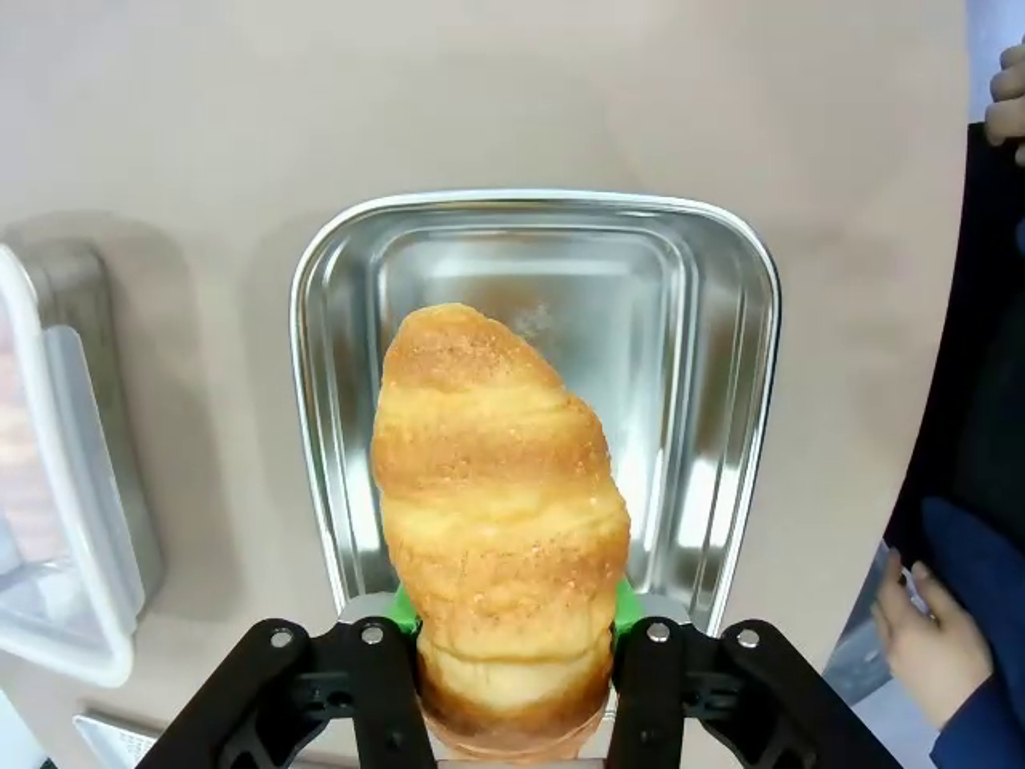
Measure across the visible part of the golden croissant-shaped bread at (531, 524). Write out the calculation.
Actual size ≈ 4.6 cm
Endpoints: (390, 554), (627, 504)
Size in the image = √((627 - 390)² + (554 - 504)²) = 242 px
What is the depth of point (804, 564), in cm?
24.0
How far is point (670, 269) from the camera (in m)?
0.18
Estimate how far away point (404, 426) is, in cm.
10.1
